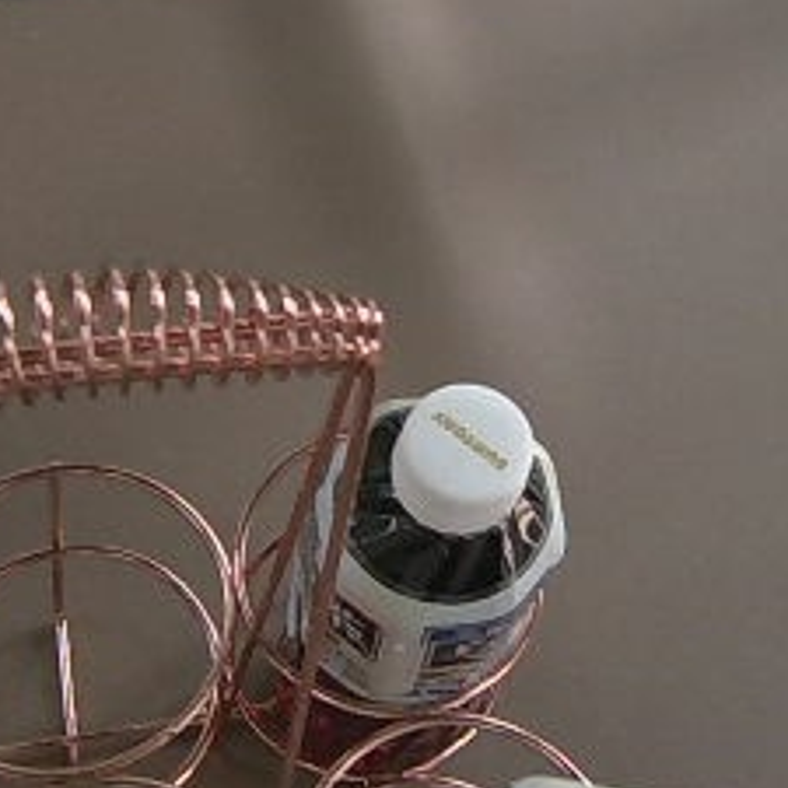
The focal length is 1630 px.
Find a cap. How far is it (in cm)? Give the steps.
Location: (464, 450)
Edges: (437, 531), (484, 391)
Size in pixels = √((484 − 437)² + (531 − 391)²) = 148 px
Real size ≈ 3.3 cm
Depth = focal length × real size ÷ size in pixels = 1630 × 3.3 ÷ 148 = 36.3 cm
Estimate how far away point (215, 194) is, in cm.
64.5
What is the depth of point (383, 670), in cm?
41.2
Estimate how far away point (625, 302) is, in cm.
65.7
